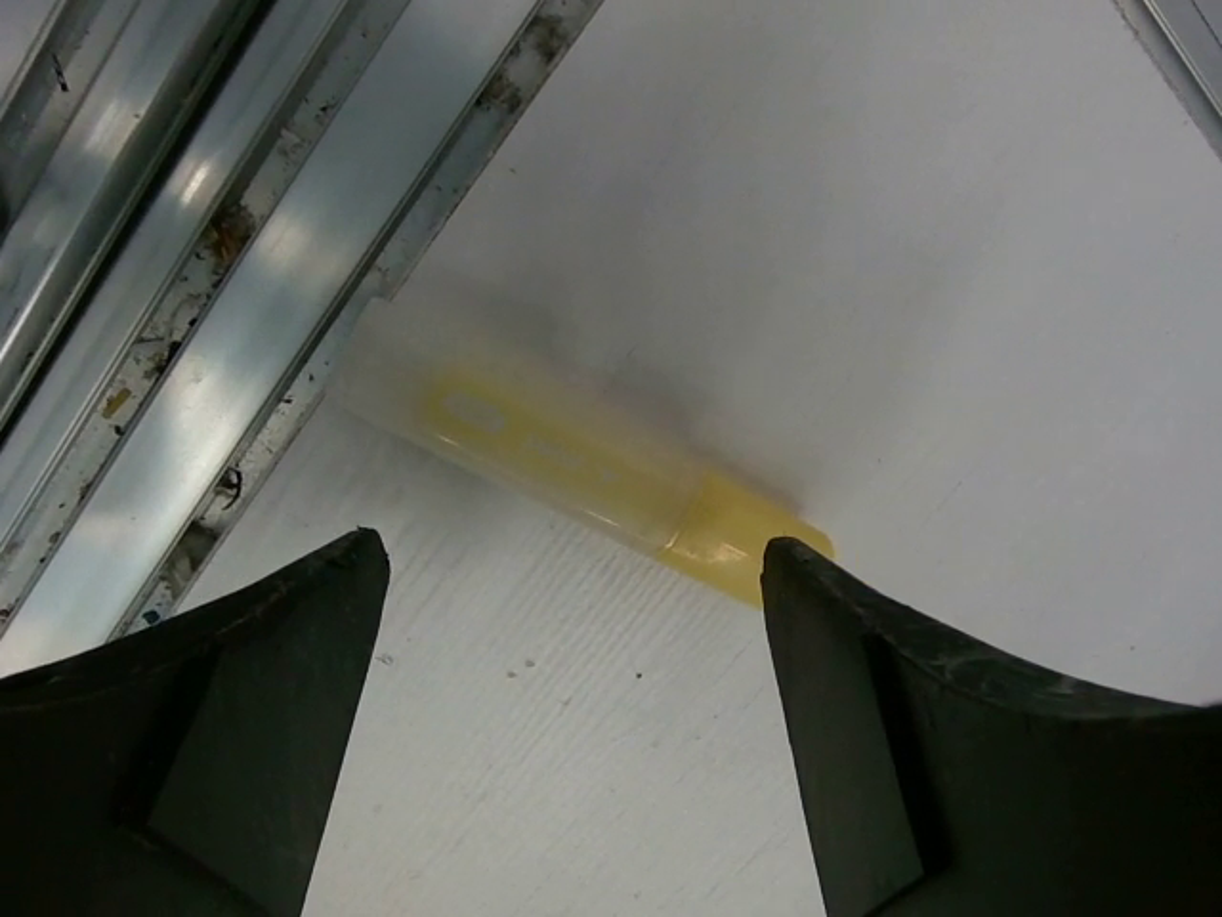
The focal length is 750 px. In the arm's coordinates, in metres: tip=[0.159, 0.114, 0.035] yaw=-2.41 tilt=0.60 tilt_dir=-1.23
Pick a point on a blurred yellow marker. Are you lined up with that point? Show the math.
Blurred yellow marker: pixel (571, 459)
Going straight down, the gripper lands at: (557, 525)
Gap right in the image ≈ 0.003 m
Gap up in the image ≈ 0.016 m
Image right, in the arm's axes = (cos(yaw), sin(yaw)) = (cos(-2.41), sin(-2.41)) = (-0.744, -0.668)
Image up, in the arm's axes = (-sin(yaw), cos(yaw)) = (0.668, -0.744)
Move = gap right * image right + gap up * image up = 0.003 * (-0.744, -0.668) + 0.016 * (0.668, -0.744) = (0.008, -0.014) m
New position = tip + move = (0.159, 0.114) + (0.008, -0.014) = (0.167, 0.100) m
Length of the move = sqrt(0.008^2 + (-0.014)^2) = 0.016 m
Lined up (within 0.02 m)? 0.016 < 0.02, so yes
